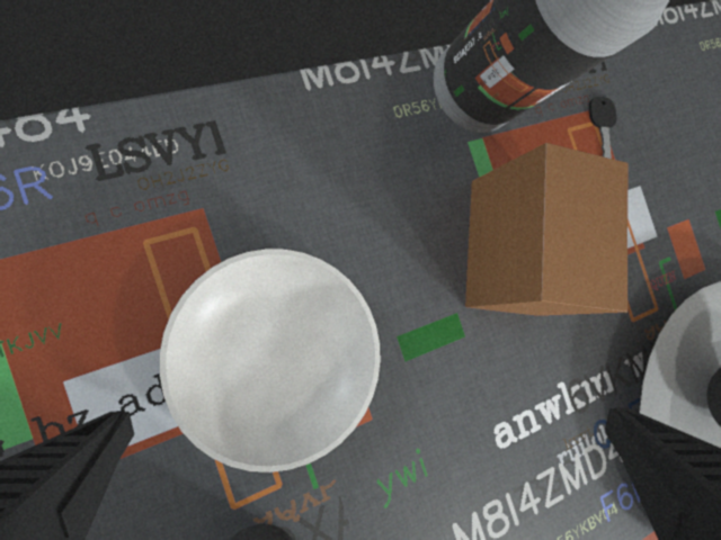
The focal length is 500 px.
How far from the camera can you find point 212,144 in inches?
11.74

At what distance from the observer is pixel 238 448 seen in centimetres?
26.9

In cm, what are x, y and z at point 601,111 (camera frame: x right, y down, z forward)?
(19.0, -12.5, 39.8)

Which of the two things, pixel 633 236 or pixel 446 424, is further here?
pixel 633 236

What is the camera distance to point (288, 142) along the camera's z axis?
0.314 meters

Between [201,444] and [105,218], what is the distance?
13.2 cm

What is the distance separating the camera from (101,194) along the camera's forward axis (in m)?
0.276

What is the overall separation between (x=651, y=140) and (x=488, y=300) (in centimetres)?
22.8

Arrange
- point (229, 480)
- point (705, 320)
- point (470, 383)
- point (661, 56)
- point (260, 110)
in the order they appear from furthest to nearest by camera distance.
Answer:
point (661, 56) > point (705, 320) > point (470, 383) > point (260, 110) > point (229, 480)

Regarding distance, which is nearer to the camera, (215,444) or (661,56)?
(215,444)

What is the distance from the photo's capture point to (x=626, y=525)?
0.365 meters

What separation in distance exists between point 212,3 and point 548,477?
1129 millimetres

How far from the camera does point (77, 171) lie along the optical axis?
10.74 inches

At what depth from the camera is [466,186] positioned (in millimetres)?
353

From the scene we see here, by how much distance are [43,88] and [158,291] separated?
3.014 ft

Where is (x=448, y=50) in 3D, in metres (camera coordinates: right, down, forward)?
(0.059, -0.148, 0.338)

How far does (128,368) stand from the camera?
270mm
